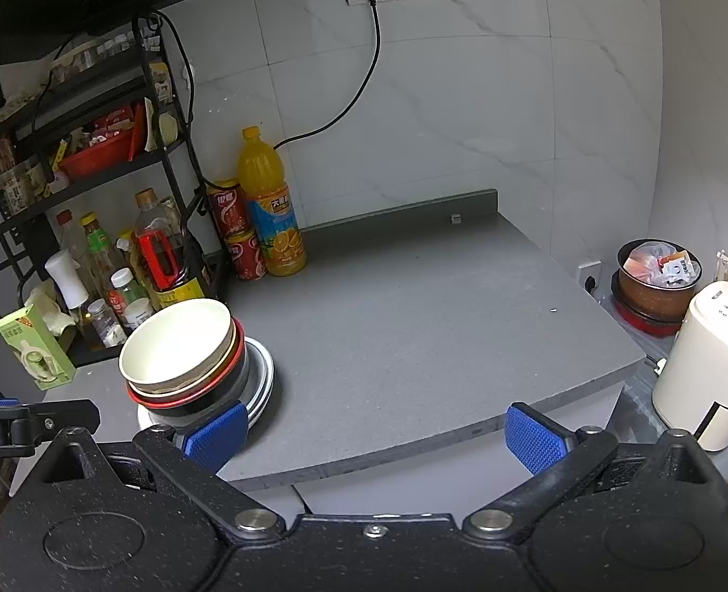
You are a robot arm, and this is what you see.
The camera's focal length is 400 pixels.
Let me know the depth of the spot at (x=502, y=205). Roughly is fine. 83 centimeters.
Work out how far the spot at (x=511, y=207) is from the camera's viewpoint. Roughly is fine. About 83 centimeters.
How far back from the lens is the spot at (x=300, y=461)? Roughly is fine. Depth: 41 centimeters.
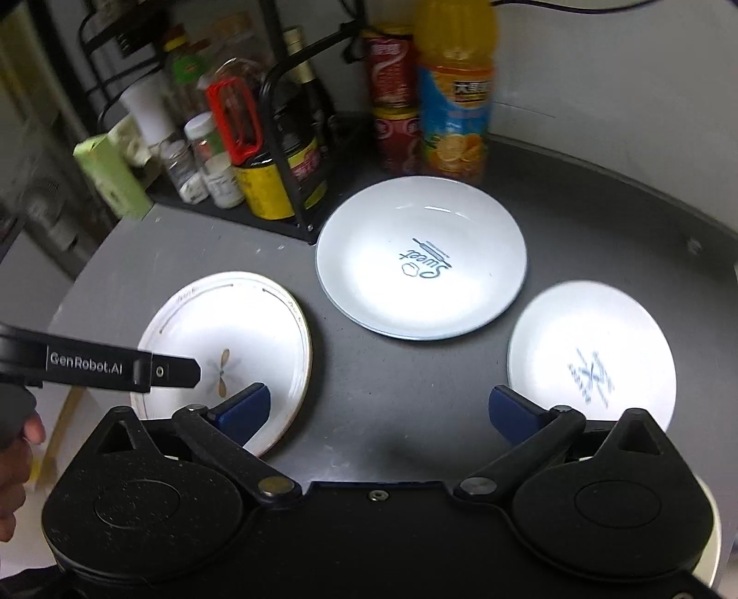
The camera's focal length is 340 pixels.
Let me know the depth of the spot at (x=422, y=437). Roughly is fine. 26 centimeters.
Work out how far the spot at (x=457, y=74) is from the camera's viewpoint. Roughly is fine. About 25 centimeters.
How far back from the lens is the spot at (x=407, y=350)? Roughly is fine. Depth: 30 centimeters.
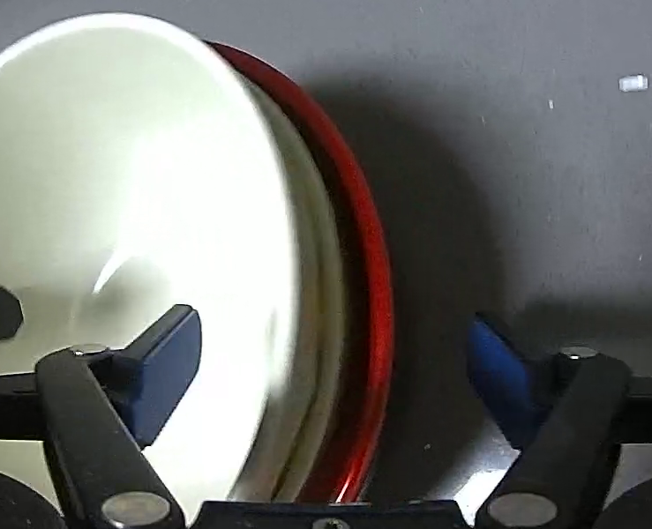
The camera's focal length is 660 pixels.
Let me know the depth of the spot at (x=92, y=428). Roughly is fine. 8 centimeters.
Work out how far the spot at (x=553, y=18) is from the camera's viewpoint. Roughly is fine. About 21 centimeters.
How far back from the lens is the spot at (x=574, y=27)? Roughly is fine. Depth: 21 centimeters.
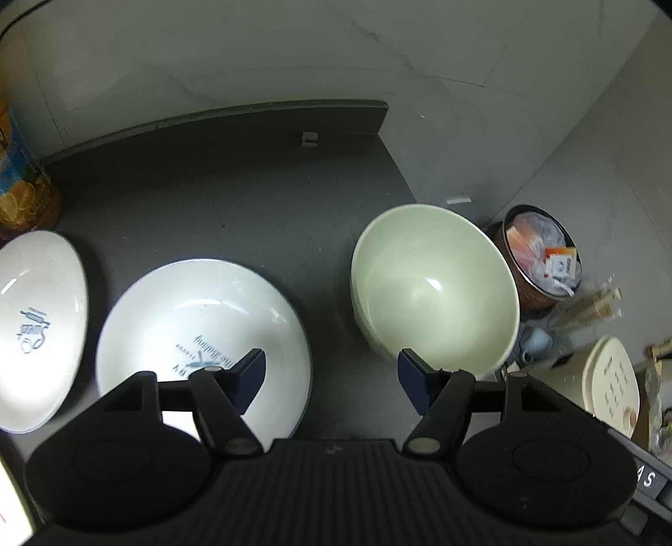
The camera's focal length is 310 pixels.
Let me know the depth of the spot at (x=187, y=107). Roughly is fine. 28 centimeters.
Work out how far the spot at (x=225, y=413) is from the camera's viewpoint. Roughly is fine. About 7 centimeters.
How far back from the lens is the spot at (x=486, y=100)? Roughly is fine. Depth: 39 centimeters.
